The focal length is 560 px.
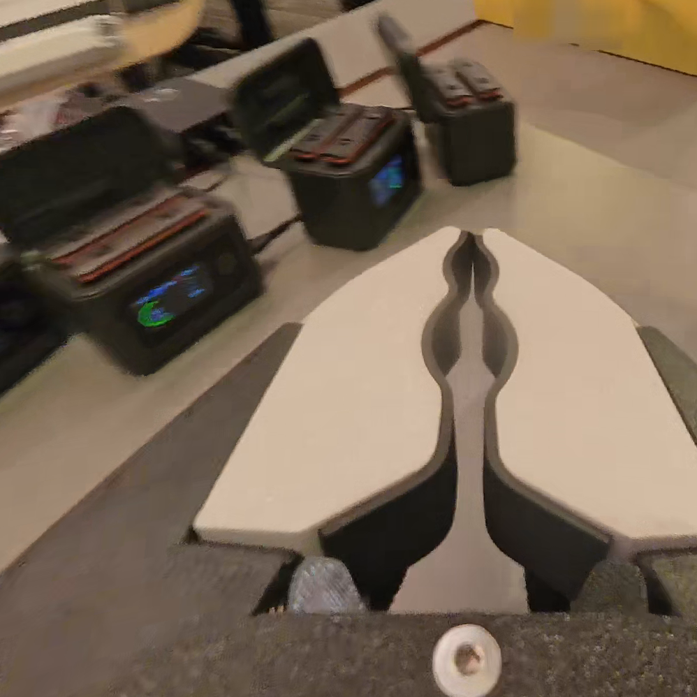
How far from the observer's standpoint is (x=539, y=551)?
7.1 cm

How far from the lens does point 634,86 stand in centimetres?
38.0

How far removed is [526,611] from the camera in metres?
0.174

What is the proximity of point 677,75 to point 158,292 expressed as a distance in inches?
15.98

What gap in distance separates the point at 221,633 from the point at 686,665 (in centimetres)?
4.2

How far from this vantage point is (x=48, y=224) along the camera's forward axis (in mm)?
279

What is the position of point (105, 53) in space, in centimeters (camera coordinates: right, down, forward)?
(-11.9, -15.4, 30.6)

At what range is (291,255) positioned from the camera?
0.321 meters

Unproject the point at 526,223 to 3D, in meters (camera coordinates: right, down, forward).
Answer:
(0.101, -0.070, 0.294)

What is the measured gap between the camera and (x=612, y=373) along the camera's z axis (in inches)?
3.14

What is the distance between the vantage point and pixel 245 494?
74 millimetres

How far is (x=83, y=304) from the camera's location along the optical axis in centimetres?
24.7

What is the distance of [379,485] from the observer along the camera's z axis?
0.236ft

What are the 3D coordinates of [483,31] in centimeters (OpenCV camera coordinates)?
(13.7, -32.2, 51.7)

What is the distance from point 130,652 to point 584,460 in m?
0.051
